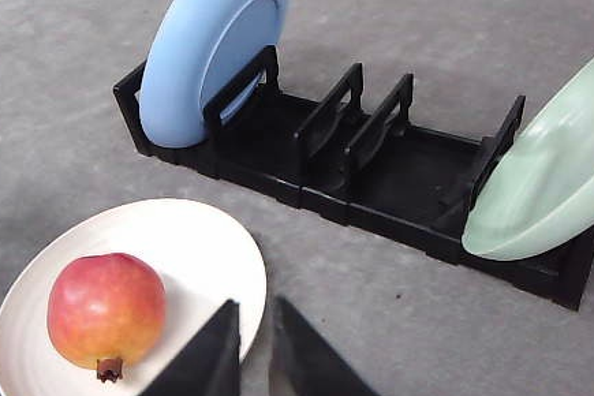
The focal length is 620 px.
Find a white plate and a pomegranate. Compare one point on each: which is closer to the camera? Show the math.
White plate: at (202, 257), depth ~ 48.3 cm
Pomegranate: at (107, 309), depth ~ 39.7 cm
Comparison: 39.7 < 48.3
Closer: pomegranate
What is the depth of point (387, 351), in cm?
40.8
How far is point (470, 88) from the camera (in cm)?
58.8
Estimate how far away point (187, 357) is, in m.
0.098
